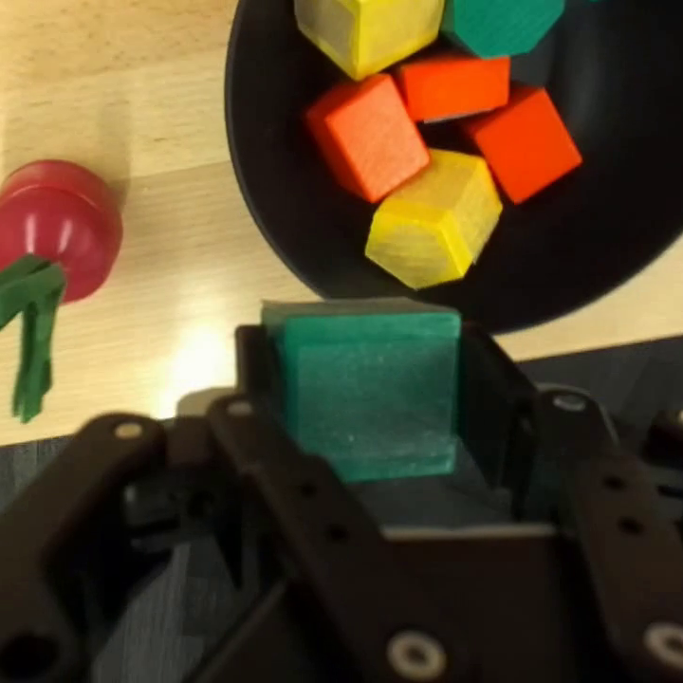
Q: If the picture were rotated 90 degrees clockwise, would the red block at (359, 121) appear above or below the green block at (494, 36)?
A: above
Q: Trimming the picture strip by strip from its bottom, does the yellow block at (434, 219) survive longer than the green block at (494, 36)?
A: no
